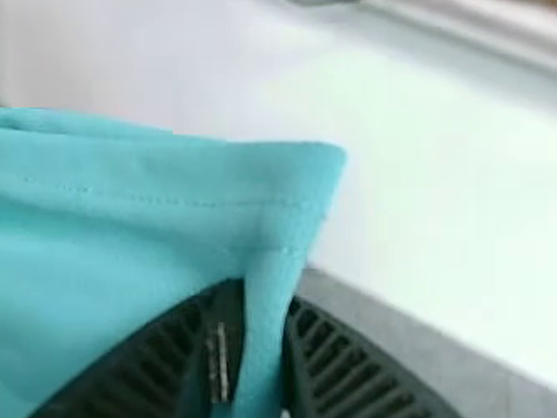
Prompt: At what distance from the camera does pixel [185, 386] appear?
Response: 10.6 cm

Prompt: Find the distance between pixel [341, 237] and the camera.
Response: 62.6 cm

Prompt: Depth comparison between pixel [46, 20] and pixel [522, 136]: which is farther?
Response: pixel [46, 20]

Prompt: Report the depth value at pixel [376, 385].
Response: 10.5 cm

Prompt: What's the z-distance of pixel [20, 51] from the camera?
Response: 74.7 cm

Prompt: From where this photo was taken, how far away is pixel [118, 44]?
Response: 67.6 cm

